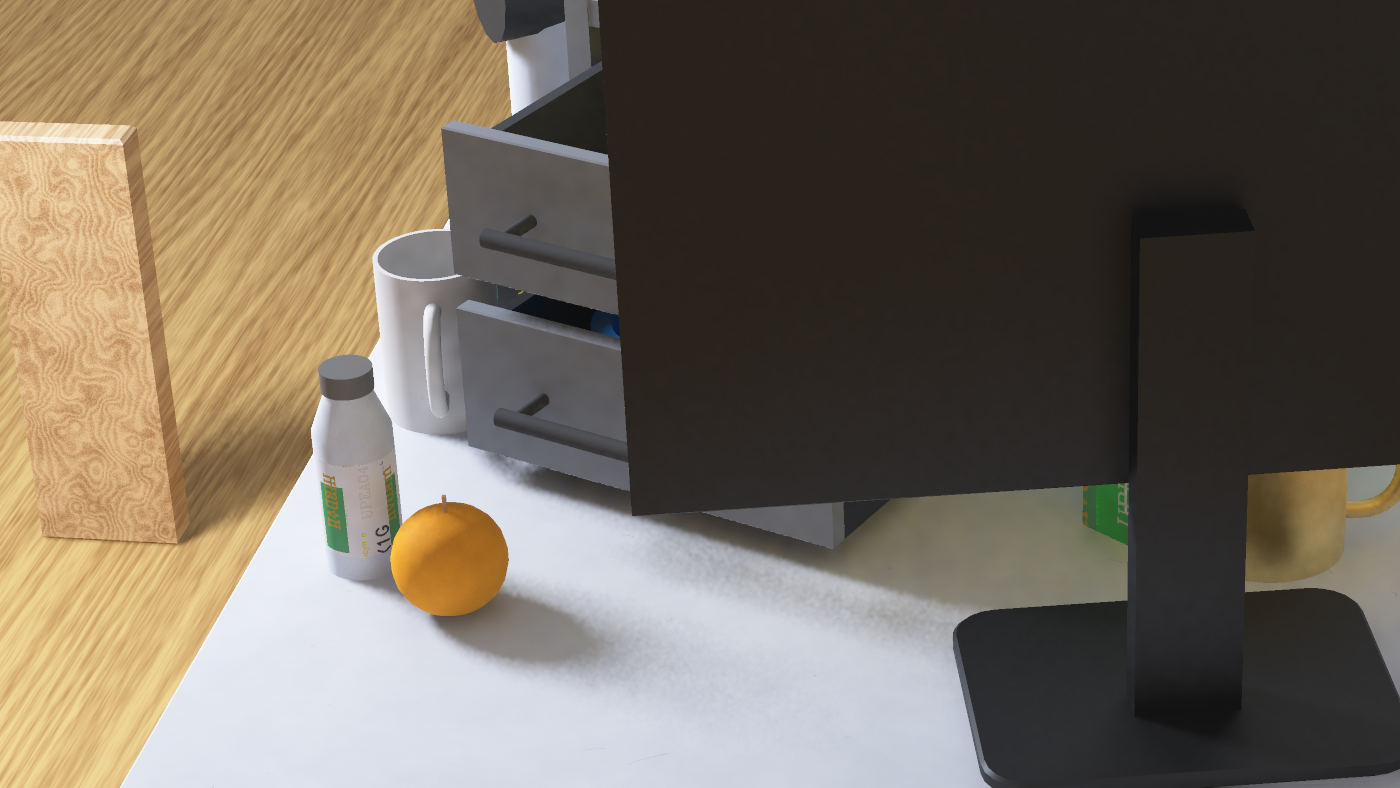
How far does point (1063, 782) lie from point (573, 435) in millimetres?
375

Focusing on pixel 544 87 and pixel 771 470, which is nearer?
pixel 771 470

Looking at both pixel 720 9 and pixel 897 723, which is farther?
pixel 897 723

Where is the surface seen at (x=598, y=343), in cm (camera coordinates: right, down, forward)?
(-5.7, -2.8, 195.9)

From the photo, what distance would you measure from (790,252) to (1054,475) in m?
0.184

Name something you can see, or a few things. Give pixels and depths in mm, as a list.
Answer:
- mug (423,329): 2048 mm

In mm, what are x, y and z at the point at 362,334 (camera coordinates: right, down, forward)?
(-380, -67, 3924)

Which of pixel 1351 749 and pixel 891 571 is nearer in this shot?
pixel 1351 749

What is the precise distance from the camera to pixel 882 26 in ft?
5.330

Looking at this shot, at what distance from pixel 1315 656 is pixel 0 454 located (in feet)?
7.126

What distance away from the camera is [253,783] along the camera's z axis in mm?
1782

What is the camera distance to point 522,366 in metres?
1.999

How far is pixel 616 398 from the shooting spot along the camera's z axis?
1.969 metres

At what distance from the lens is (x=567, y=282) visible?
1.954 m

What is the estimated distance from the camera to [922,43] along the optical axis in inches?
64.16

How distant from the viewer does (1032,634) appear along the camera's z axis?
1.854m

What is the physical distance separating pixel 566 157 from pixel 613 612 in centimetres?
25.1

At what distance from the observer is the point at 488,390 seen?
2023 mm
